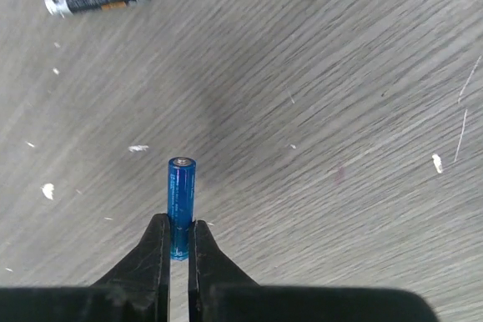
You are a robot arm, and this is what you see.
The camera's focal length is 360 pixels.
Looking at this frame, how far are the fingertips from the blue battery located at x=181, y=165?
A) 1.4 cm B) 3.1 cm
B
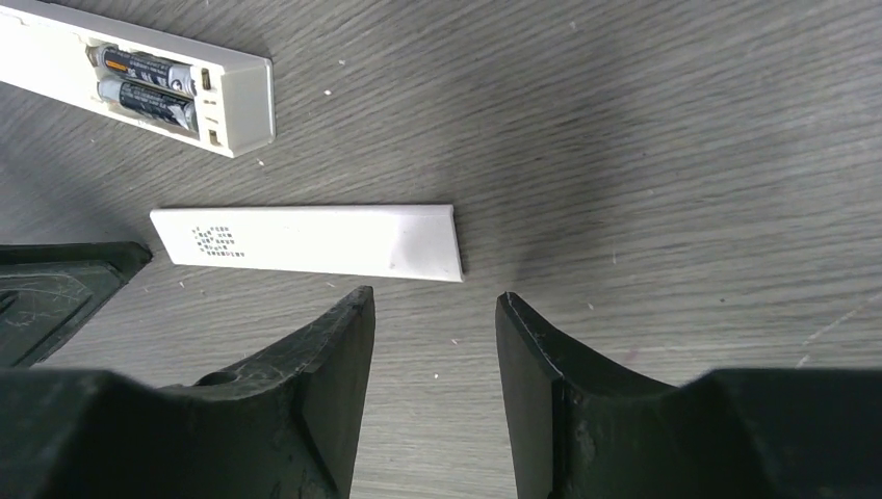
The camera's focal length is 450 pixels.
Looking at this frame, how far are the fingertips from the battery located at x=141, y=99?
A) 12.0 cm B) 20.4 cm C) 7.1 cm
A
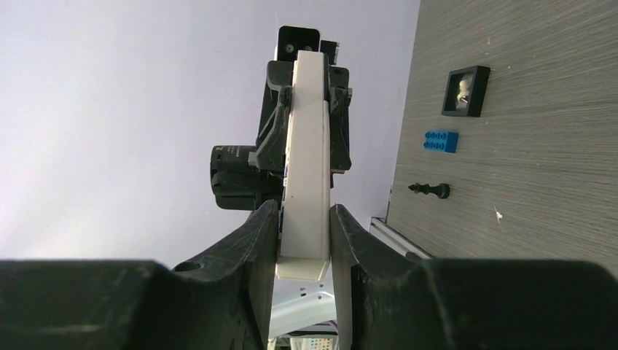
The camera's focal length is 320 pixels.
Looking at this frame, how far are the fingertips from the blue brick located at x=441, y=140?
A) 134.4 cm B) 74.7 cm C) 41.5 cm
C
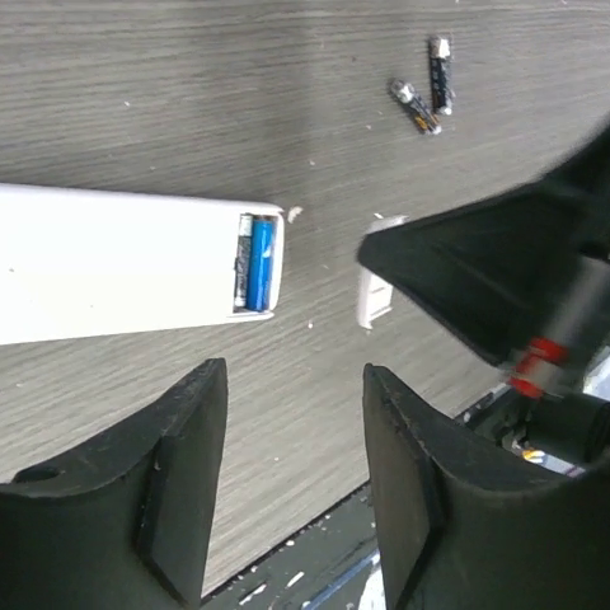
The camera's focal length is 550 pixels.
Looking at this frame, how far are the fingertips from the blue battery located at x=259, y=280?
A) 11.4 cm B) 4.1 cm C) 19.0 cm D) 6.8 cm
A
